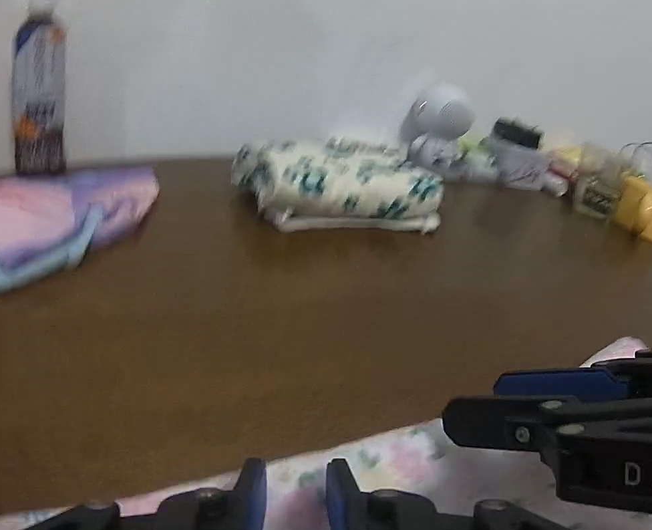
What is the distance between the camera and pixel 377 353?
284 millimetres

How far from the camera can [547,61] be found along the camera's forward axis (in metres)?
0.760

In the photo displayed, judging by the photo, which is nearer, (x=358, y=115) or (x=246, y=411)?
(x=246, y=411)

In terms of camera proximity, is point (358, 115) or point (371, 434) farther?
point (358, 115)

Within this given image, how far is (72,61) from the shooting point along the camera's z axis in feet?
1.699

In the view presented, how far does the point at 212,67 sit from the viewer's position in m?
0.592

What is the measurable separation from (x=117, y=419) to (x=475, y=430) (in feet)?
0.511

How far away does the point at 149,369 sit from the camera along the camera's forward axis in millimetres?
241

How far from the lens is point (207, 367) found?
25.0cm

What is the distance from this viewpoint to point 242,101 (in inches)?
24.73

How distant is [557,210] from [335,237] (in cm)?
42.4

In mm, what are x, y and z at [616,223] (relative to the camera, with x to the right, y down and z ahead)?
(467, -85, 707)

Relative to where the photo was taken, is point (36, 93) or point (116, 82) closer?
point (36, 93)

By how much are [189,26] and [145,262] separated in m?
0.372

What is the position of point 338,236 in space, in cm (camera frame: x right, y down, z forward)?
(1.1, -2.4, 43.2)

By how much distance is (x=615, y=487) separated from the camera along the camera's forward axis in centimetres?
10.2

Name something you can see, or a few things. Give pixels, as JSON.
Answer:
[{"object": "floral dress", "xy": [402, 456]}]

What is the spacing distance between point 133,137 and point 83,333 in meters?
0.407
